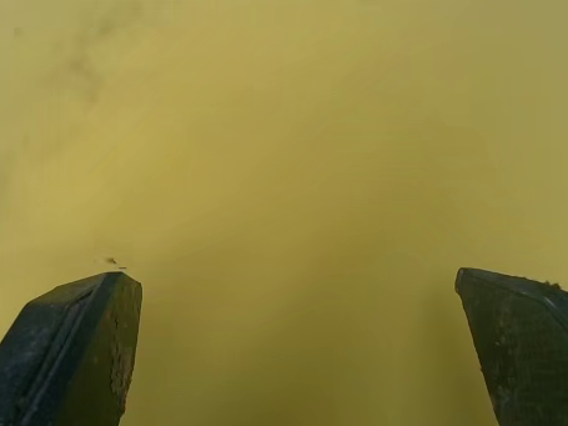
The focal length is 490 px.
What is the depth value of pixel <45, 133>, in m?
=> roughly 0.146 meters
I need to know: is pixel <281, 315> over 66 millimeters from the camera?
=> yes
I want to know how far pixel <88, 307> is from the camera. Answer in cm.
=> roughly 7.2 centimeters
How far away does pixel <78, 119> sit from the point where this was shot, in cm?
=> roughly 14.9 centimeters
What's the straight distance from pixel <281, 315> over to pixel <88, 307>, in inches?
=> roughly 2.0 inches
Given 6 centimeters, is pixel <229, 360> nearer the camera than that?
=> no
